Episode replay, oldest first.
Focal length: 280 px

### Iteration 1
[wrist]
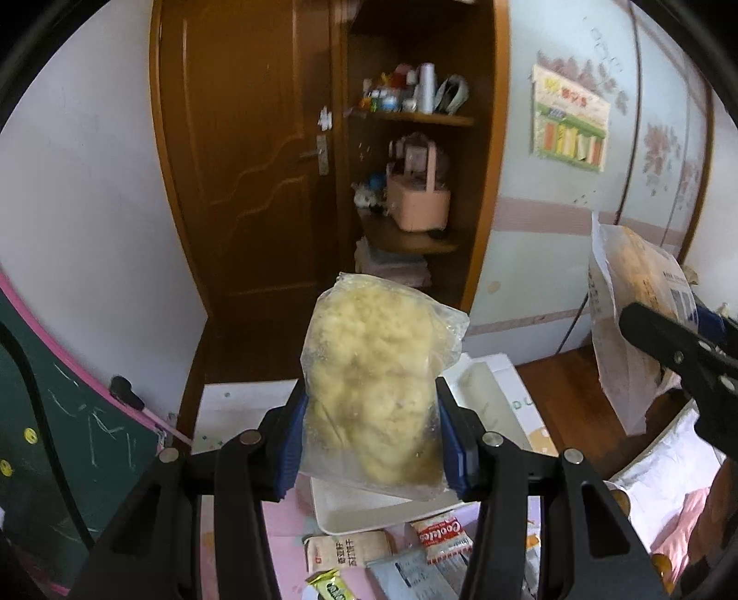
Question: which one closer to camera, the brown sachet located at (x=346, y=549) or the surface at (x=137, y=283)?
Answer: The brown sachet located at (x=346, y=549).

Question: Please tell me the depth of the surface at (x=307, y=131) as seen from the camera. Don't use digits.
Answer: Forty-one inches.

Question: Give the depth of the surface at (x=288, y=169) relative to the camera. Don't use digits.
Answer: Forty-five inches.


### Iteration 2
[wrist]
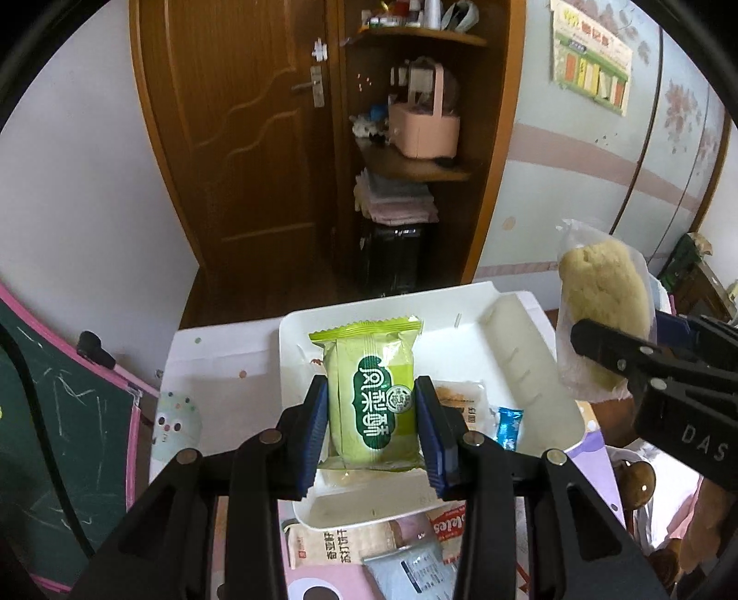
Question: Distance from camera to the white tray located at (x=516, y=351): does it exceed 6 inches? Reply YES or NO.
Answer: YES.

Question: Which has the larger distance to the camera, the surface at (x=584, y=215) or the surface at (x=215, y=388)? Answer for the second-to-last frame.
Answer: The surface at (x=584, y=215).


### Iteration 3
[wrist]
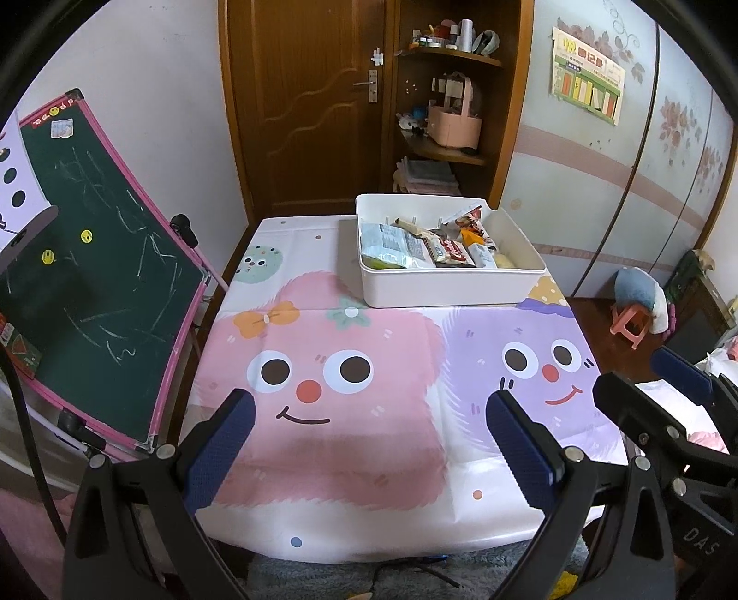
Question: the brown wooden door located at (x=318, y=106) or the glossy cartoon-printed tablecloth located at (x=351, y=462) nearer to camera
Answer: The glossy cartoon-printed tablecloth.

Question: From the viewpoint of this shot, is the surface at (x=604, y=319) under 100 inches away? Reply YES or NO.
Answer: YES.

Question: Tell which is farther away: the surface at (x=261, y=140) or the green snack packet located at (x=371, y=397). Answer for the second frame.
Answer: The surface at (x=261, y=140).

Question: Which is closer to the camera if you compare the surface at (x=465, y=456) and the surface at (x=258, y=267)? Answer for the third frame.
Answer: The surface at (x=465, y=456).

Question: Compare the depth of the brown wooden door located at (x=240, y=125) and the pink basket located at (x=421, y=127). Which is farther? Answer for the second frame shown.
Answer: The brown wooden door.

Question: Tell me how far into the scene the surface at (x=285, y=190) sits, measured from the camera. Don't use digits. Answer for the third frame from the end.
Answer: Forty-eight inches.

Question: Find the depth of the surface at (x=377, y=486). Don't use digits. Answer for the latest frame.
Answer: Eleven inches.

